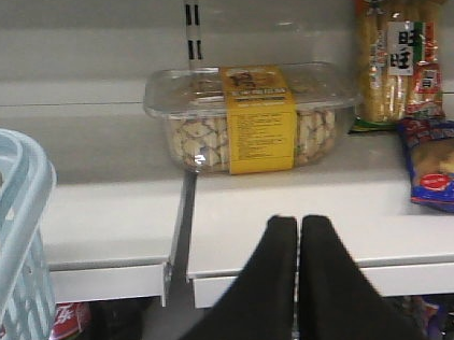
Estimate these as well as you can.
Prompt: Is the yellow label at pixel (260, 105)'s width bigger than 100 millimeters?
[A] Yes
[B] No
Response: [B]

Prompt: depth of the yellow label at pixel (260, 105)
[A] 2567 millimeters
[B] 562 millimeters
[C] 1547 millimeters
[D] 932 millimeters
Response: [B]

